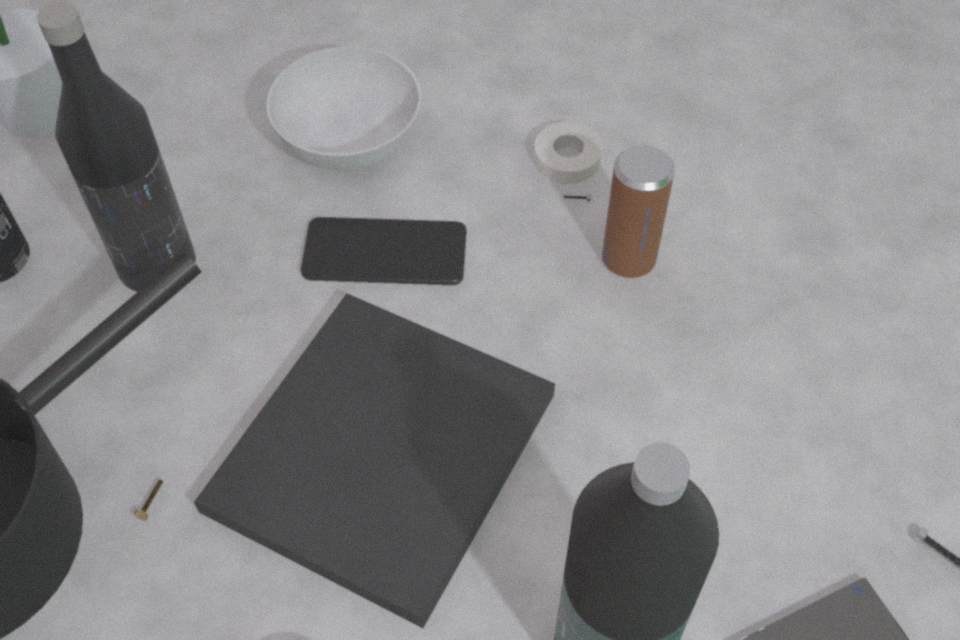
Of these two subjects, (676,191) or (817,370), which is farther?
(676,191)

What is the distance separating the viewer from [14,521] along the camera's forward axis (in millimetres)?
790

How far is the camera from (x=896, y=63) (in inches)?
48.19

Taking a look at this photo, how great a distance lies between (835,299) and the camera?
104.0 cm

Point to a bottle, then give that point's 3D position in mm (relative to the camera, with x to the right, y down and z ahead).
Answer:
[113,157], at (-299, -133, 900)

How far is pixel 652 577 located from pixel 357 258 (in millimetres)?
527

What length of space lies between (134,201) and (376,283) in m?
0.235

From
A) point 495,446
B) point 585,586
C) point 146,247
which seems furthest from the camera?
point 146,247

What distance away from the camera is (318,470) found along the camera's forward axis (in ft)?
3.004

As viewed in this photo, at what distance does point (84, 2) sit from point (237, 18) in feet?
0.608

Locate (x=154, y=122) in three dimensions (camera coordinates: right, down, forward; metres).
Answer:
(-0.348, -0.211, 1.178)

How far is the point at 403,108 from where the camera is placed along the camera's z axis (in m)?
1.153

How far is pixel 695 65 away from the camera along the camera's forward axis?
122.4cm

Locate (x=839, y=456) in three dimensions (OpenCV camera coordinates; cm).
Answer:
(30.8, 11.7, 94.5)

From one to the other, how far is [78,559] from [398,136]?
0.485 meters

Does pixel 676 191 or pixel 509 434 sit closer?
pixel 509 434

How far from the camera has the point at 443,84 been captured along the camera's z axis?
120.9 cm

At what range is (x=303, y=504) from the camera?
898 millimetres
